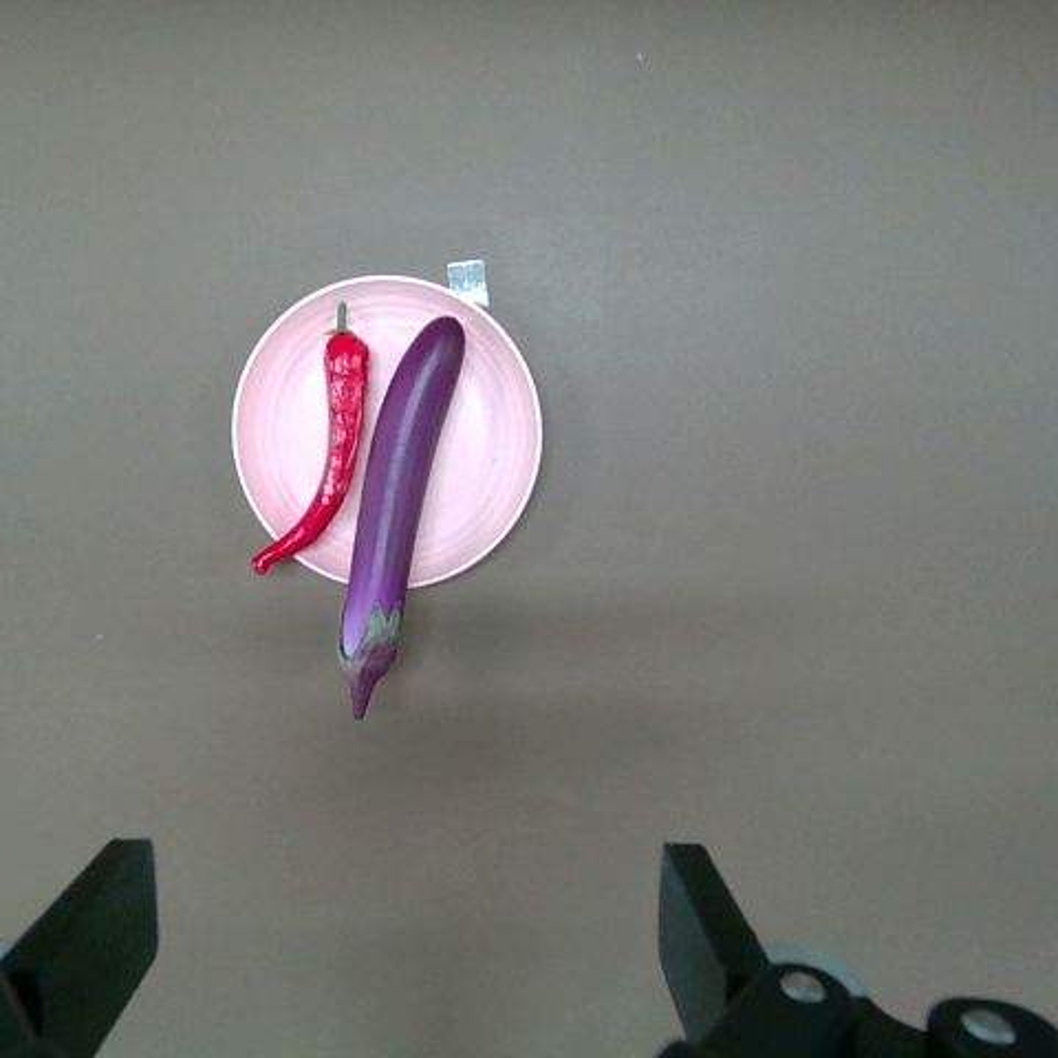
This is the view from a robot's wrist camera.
What's the depth to the eggplant (meters)?
0.514 m.

Not the pixel distance, the real one: how far is the pink plate at (490, 441) from the red chili at (349, 353) (meters)?
0.105 m.

please estimate depth for the pink plate
Use meters.
0.551 m.

The eggplant less wide than 0.025 m?
No.

The eggplant — real length (meters)?
0.233 m.

